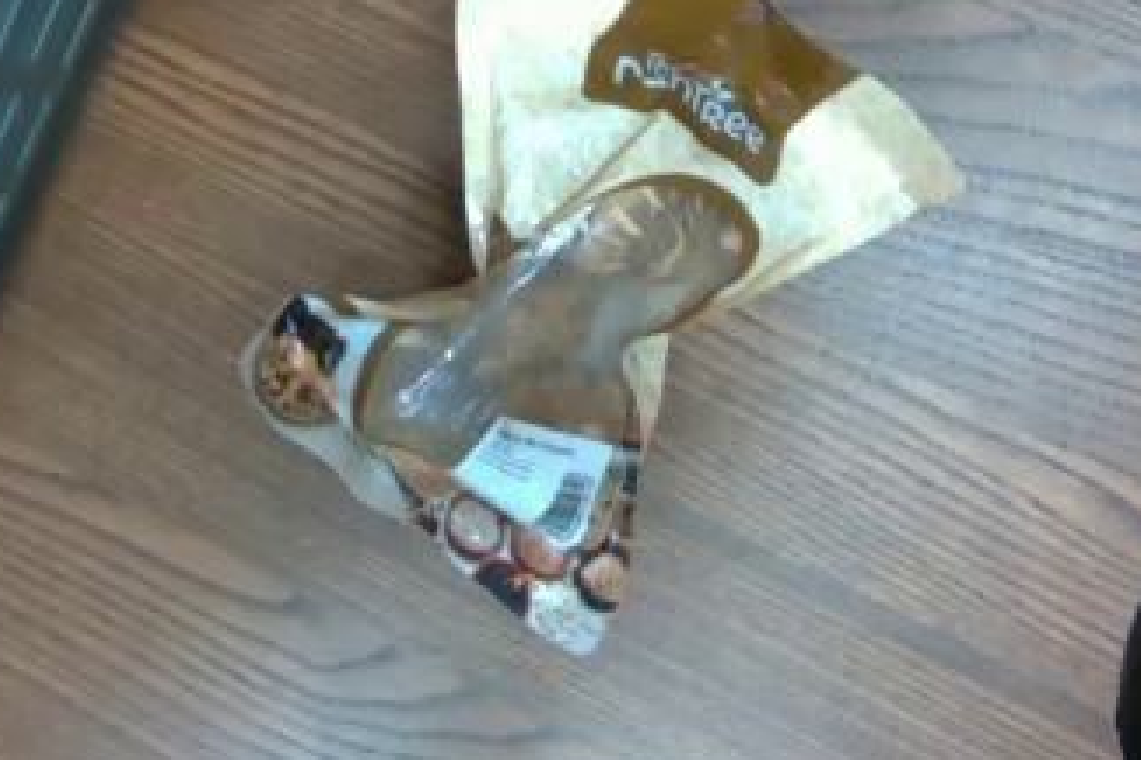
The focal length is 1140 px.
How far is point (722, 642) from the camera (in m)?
0.387
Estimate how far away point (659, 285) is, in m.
0.336
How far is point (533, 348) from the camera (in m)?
0.333
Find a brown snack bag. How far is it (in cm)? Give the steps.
Pixel: (691, 159)
Endpoints: (379, 508), (769, 3)
Apparent size = √((769 − 379)² + (508 − 3)²) = 638 px
Real size ≈ 19.2 cm
Depth = focal length × real size / apparent size = 1140 × 19.2 / 638 = 34.3 cm
